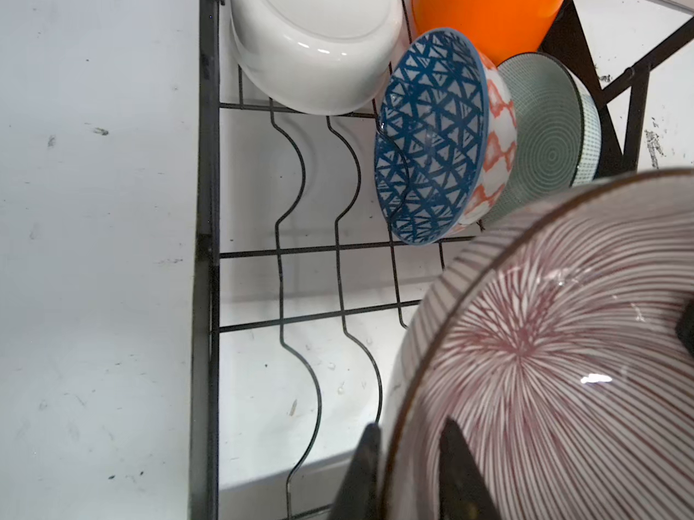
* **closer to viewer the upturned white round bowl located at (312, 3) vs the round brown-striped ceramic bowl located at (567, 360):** the round brown-striped ceramic bowl
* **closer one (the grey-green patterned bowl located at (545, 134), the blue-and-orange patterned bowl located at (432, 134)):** the grey-green patterned bowl
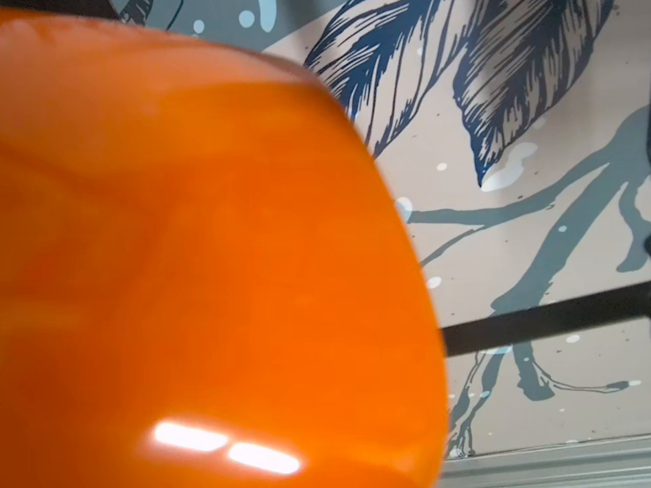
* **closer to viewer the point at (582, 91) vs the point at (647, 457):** the point at (582, 91)
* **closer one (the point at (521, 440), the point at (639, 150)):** the point at (639, 150)
